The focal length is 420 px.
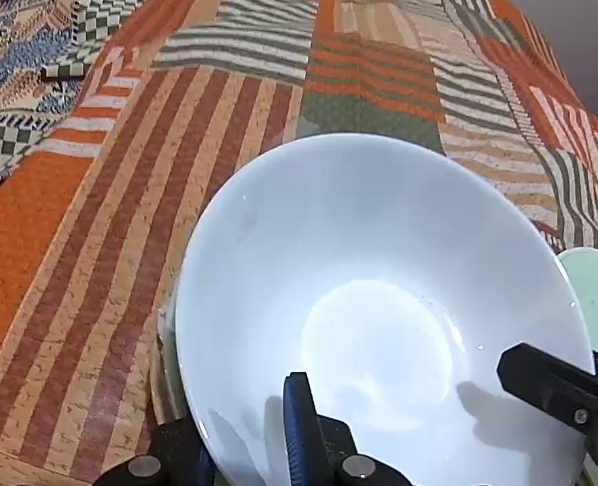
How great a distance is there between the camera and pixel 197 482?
0.234ft

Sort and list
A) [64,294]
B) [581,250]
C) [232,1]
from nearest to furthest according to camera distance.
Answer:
[64,294] → [581,250] → [232,1]

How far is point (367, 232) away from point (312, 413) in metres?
0.08

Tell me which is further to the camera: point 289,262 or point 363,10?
point 363,10

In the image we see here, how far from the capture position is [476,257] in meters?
0.16

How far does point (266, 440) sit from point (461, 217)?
110 mm

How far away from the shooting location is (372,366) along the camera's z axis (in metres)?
0.15

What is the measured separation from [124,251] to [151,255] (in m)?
0.01

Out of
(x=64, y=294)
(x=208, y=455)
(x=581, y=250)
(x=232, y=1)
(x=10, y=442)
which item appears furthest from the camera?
(x=232, y=1)

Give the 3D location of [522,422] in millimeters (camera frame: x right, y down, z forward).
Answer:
(86, 64, 130)

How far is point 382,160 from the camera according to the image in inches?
5.98

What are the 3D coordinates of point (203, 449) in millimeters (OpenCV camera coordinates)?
(-20, 45, 81)

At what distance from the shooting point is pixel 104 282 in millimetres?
185

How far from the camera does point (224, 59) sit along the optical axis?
0.30 metres

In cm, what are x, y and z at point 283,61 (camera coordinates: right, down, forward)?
(-1.0, -14.6, 31.4)

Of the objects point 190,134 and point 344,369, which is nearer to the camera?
point 344,369

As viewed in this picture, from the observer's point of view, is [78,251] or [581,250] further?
[581,250]

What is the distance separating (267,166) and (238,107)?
0.520 feet

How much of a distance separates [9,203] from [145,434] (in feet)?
0.53

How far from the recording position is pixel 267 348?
134 millimetres

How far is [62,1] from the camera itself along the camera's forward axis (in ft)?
1.34

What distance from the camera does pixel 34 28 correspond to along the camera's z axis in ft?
1.37

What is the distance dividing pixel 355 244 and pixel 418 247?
27 mm
